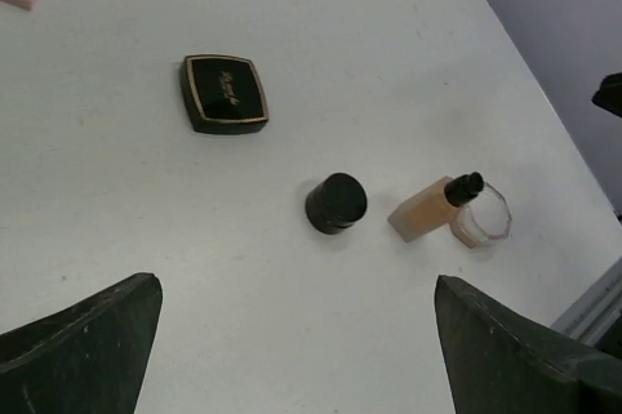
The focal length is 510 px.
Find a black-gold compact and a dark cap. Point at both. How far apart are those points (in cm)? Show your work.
Black-gold compact: pixel (221, 85), depth ≈ 41.8 cm
Dark cap: pixel (338, 201), depth ≈ 42.0 cm
Gap across the image ≈ 13.6 cm
Depth gap = 42.0 - 41.8 = 0.2 cm
Straight-line distance = √(gap across the image² + depth gap²) = √(13.6² + 0.2²) = 13.6 cm
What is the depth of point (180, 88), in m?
0.420
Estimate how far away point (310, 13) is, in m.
0.532
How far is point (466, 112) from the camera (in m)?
0.608
